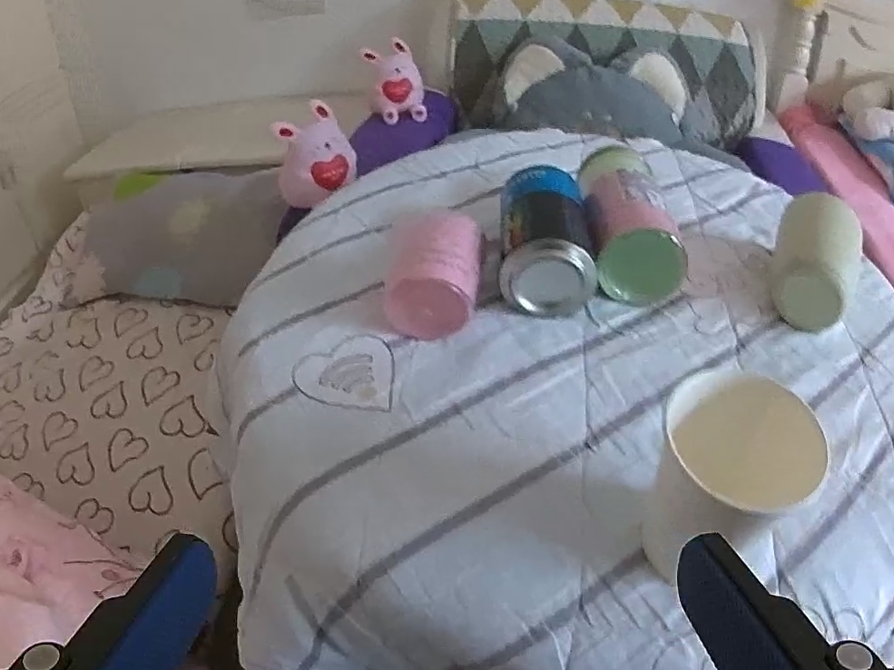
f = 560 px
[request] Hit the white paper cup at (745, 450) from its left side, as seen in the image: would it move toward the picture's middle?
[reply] No.
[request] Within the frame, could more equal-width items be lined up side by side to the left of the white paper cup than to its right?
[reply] Yes.
